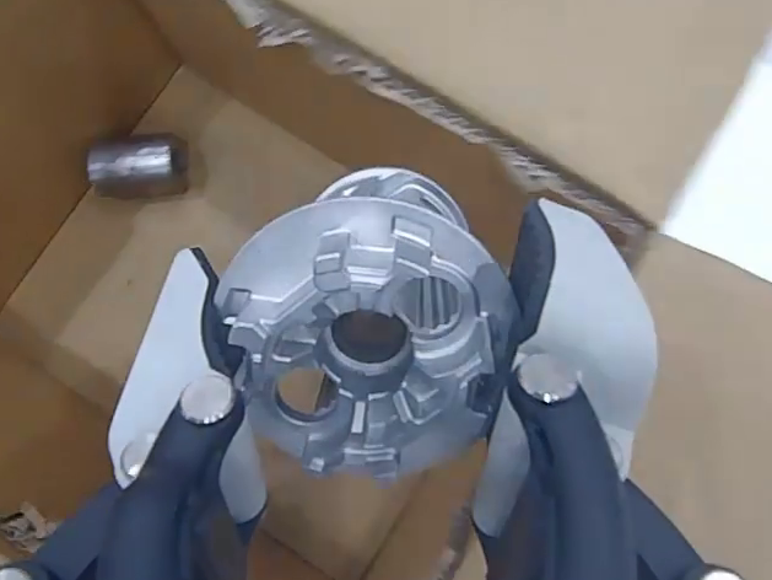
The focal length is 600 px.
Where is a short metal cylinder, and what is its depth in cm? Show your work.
Location: (150, 162)
Endpoints: (86, 166), (189, 166)
Apparent span = 189 - 86 = 103 px
Actual span ≈ 6.2 cm
Depth = focal length × actual span / apparent span = 600 × 6.2 / 103 = 36.1 cm
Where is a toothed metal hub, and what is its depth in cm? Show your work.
Location: (368, 316)
Endpoints: (293, 211), (446, 459)
Apparent span = √((446 - 293)² + (459 - 211)²) = 291 px
Actual span ≈ 5.5 cm
Depth = focal length × actual span / apparent span = 600 × 5.5 / 291 = 11.3 cm
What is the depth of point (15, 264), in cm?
36.7
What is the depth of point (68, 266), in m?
0.380
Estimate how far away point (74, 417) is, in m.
0.338
